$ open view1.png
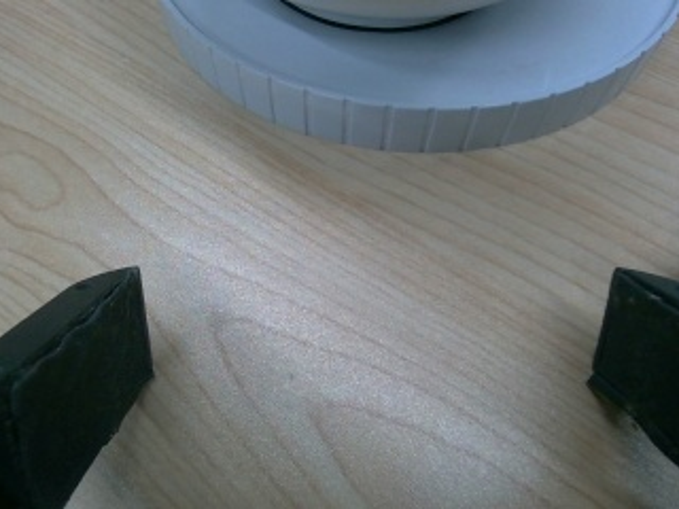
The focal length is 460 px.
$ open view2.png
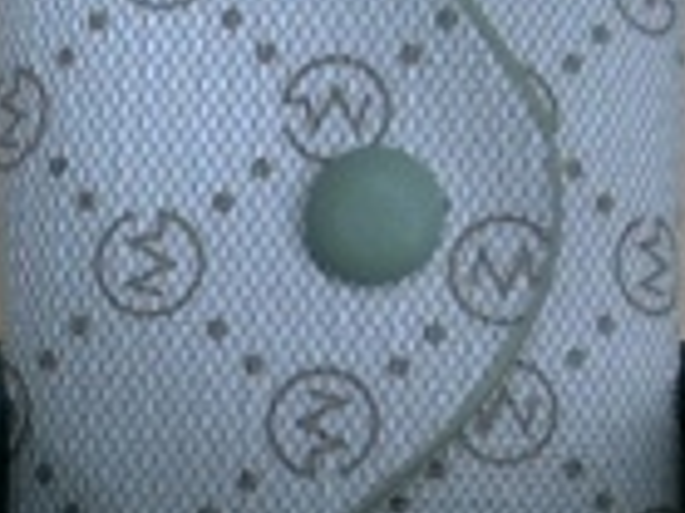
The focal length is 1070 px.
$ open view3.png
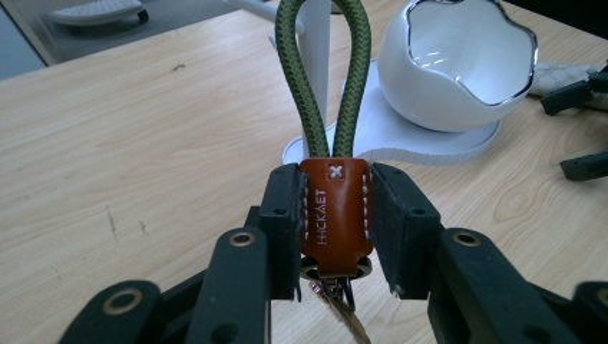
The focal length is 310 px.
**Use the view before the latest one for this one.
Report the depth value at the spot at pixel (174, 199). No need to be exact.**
It's roughly 7 centimeters from the lens.

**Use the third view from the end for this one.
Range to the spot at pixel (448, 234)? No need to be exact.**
11 centimeters, roughly.

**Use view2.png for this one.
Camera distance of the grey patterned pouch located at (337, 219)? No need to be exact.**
7 centimeters, roughly.

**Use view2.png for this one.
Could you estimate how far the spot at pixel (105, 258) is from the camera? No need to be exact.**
7 centimeters, roughly.

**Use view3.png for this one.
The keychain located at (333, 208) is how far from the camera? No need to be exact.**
Somewhere near 9 centimeters.

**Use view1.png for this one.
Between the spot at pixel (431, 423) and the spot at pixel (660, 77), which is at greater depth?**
The spot at pixel (660, 77) is deeper.

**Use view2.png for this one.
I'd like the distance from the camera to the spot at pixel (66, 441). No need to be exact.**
7 centimeters from the camera.

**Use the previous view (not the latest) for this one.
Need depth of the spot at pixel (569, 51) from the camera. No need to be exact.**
8 centimeters from the camera.

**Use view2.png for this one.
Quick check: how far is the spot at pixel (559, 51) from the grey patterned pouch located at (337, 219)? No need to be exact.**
Just about 2 centimeters.

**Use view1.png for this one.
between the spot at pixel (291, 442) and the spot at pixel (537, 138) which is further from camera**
The spot at pixel (537, 138) sits farther back.

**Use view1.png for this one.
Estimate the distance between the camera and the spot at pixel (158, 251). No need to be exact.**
Maybe 11 centimeters.

